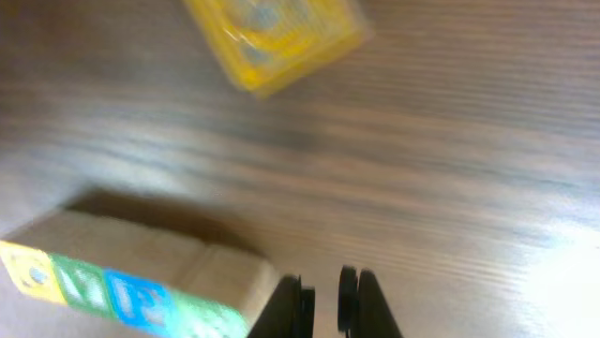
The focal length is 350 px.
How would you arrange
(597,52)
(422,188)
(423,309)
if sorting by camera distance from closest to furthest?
(597,52)
(422,188)
(423,309)

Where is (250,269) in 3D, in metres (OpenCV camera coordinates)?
(-0.021, 0.042, 0.147)

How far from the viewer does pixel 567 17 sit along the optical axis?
3.49 inches

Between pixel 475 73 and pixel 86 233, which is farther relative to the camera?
pixel 86 233

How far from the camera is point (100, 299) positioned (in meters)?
0.15

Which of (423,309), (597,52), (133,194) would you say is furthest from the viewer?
(133,194)

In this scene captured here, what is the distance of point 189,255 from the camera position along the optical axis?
149 millimetres

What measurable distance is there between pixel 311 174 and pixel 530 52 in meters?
0.08

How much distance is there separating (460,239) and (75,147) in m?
0.17

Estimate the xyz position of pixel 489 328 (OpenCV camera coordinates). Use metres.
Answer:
(0.075, 0.063, 0.136)

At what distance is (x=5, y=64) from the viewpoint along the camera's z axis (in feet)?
0.50

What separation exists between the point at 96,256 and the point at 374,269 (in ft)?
0.37

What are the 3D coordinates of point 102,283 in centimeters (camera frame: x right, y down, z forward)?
(-8.1, 4.7, 14.2)

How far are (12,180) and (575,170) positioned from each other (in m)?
0.25

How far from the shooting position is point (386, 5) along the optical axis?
0.10 m

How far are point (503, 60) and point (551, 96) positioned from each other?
0.02 metres

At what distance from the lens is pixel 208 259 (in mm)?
149

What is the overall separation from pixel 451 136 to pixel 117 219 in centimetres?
15.3

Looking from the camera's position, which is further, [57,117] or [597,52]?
[57,117]

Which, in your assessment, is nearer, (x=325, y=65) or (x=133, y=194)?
(x=325, y=65)

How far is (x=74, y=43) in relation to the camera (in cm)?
13.7

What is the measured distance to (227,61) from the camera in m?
0.12

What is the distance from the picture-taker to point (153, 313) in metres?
0.14
